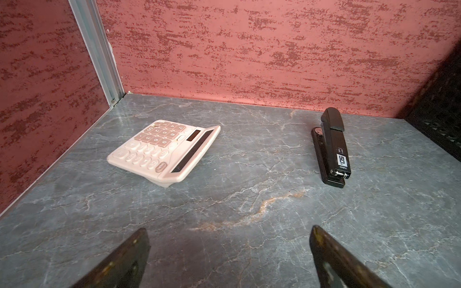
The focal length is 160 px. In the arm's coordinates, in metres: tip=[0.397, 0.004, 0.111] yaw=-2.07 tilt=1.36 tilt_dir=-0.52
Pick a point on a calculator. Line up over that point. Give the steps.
Calculator: pixel (164, 149)
Going straight down, the gripper lands at: (218, 283)
Gap right in the picture: about -0.091 m
Gap up in the picture: about 0.144 m
Picture right, in the arm's axes = (cos(yaw), sin(yaw)) = (cos(-2.07), sin(-2.07)) = (-0.479, -0.878)
Picture up, in the arm's axes = (-sin(yaw), cos(yaw)) = (0.878, -0.479)
Move = gap right * picture right + gap up * picture up = -0.091 * (-0.479, -0.878) + 0.144 * (0.878, -0.479) = (0.170, 0.011) m
New position = tip + move = (0.397, 0.004) + (0.170, 0.011) = (0.567, 0.015) m
Length of the move = sqrt(0.170^2 + 0.011^2) = 0.170 m
Lined up already (within 0.02 m)? 0.170 >= 0.02, so no
